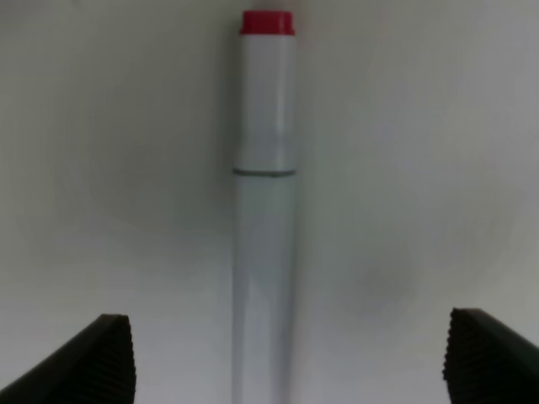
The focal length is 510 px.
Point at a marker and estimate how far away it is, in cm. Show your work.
Pixel: (265, 168)
Endpoints: (236, 207), (294, 207)
Span in the image = 294 - 236 = 58 px
Physical span ≈ 1.5 cm
Depth = focal length · physical span / span in the image = 510 · 1.5 / 58 = 13.2 cm
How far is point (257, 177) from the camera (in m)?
0.131
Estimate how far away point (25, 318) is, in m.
0.148
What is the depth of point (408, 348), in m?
0.143
